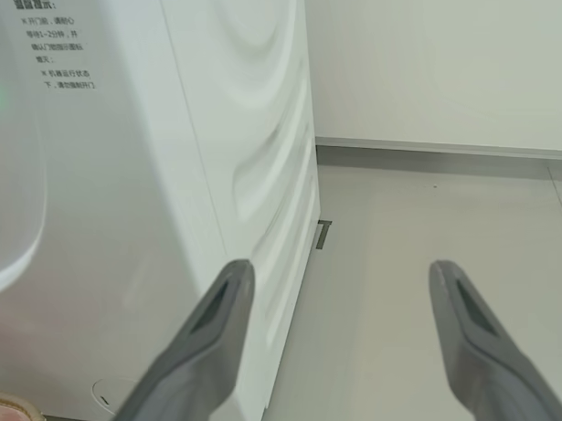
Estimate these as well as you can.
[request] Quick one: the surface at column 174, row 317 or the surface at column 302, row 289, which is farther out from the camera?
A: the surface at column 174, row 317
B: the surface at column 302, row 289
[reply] B
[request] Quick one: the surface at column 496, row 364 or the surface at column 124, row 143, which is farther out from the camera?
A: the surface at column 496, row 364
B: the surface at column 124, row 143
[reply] B
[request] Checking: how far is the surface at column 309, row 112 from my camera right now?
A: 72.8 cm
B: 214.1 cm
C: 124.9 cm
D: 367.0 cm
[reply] A
